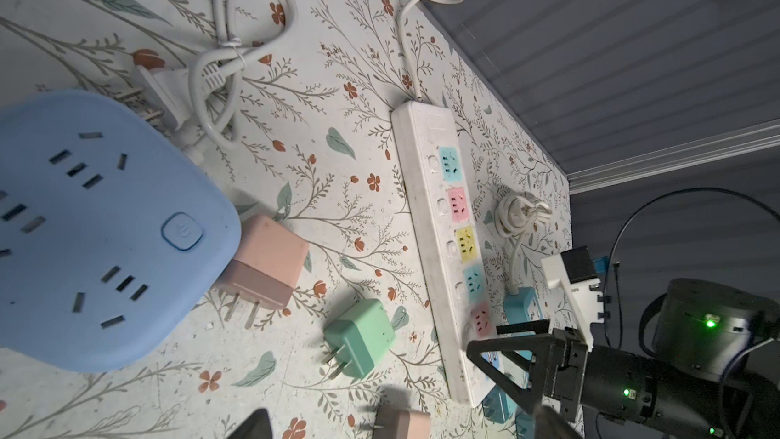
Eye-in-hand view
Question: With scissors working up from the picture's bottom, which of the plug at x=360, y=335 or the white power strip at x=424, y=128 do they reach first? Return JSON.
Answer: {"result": "the plug"}

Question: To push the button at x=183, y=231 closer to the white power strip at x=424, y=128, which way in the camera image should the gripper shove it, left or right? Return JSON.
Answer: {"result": "right"}

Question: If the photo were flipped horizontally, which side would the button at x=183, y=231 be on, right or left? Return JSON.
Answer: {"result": "right"}

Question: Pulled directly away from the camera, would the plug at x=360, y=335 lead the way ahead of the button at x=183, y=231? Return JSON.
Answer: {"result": "yes"}

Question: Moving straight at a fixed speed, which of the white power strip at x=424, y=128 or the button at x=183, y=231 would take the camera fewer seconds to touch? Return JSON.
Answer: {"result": "the button"}

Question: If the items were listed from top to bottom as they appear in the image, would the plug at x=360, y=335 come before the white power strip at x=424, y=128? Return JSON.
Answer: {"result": "no"}

